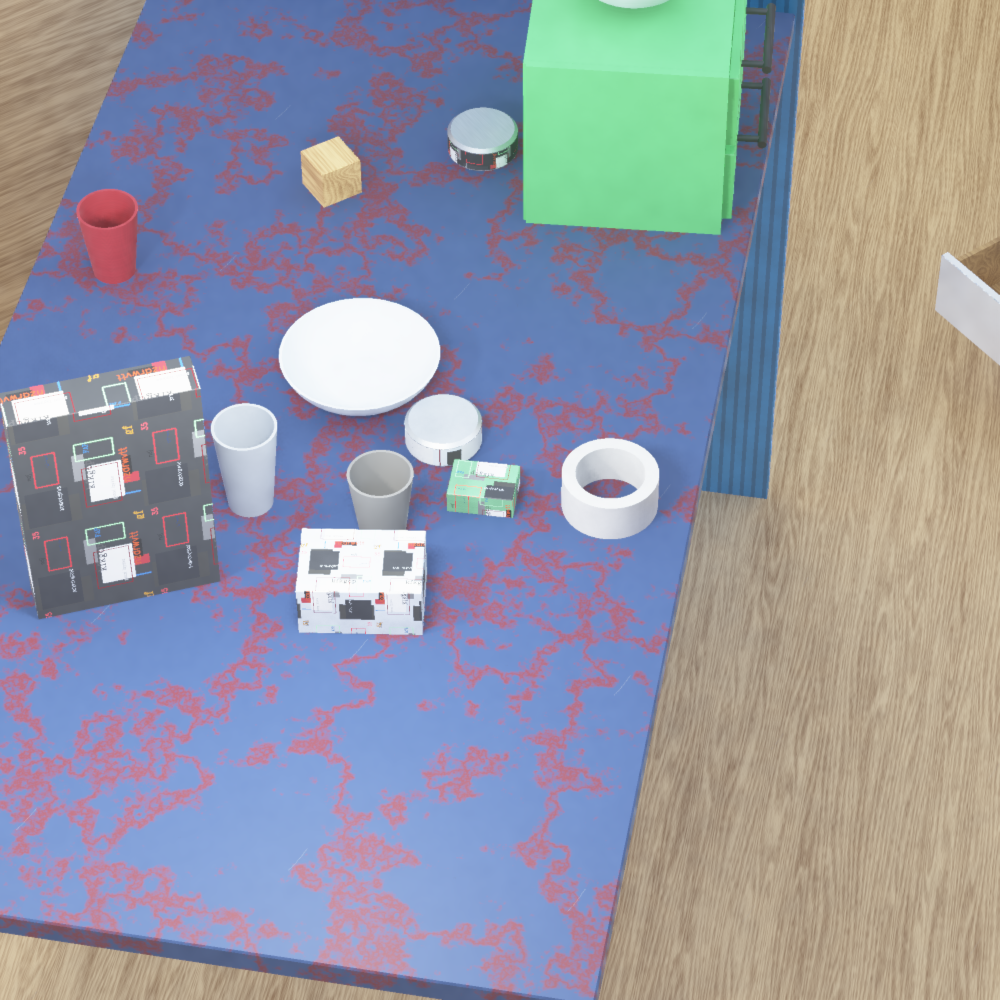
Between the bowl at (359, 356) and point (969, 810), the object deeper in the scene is point (969, 810).
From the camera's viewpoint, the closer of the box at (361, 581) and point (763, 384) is the box at (361, 581).
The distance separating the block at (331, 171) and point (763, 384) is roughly 0.98m.
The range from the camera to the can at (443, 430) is 3.58m.
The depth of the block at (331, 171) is 3.86m.
